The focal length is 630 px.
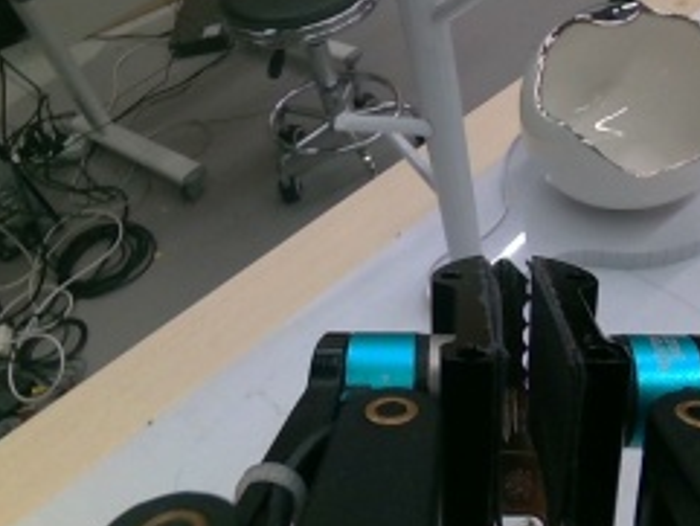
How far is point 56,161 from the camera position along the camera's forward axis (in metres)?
1.836

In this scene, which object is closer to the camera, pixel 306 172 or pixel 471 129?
pixel 471 129

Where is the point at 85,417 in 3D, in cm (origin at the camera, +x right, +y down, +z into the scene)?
(-16.3, 9.7, 42.3)

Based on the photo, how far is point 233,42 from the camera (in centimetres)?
209.1

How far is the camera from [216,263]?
56.74 inches

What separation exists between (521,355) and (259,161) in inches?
62.57

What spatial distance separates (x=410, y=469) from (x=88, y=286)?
151.5 centimetres

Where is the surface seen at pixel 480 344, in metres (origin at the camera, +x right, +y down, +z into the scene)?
(0.018, 0.011, 0.082)

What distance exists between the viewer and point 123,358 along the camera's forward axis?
454mm

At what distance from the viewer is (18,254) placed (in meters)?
1.575

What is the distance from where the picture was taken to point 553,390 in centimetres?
8.5

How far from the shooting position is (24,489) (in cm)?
39.6

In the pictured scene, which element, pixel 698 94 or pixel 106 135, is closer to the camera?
pixel 698 94

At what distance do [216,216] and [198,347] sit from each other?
1.141 meters

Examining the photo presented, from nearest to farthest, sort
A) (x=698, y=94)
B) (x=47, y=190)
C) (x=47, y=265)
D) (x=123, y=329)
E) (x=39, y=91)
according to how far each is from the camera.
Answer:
(x=698, y=94), (x=123, y=329), (x=47, y=265), (x=47, y=190), (x=39, y=91)

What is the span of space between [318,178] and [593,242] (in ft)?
3.975

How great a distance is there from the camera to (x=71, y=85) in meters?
1.681

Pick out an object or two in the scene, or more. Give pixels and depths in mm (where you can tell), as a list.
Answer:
- white post [440, 108]: 286 mm
- keys [501, 492]
- egg-shaped white bowl [637, 108]: 411 mm
